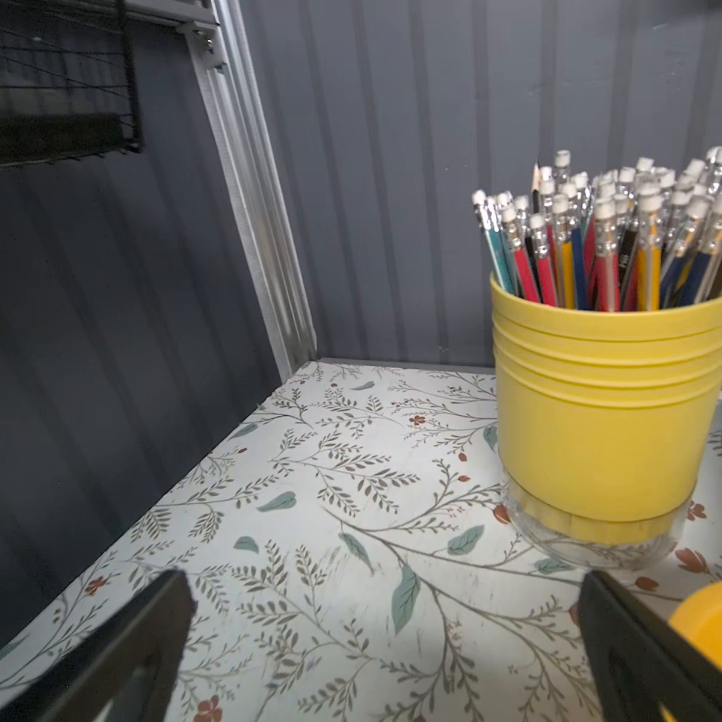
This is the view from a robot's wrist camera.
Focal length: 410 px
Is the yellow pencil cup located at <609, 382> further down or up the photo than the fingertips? In the photo, the yellow pencil cup located at <609, 382> appears further up.
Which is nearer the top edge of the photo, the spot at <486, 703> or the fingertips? The fingertips are nearer the top of the photo than the spot at <486, 703>.
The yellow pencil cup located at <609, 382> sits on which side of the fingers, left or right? Right, I think.
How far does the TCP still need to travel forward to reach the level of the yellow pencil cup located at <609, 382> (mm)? The yellow pencil cup located at <609, 382> is 91 mm ahead.
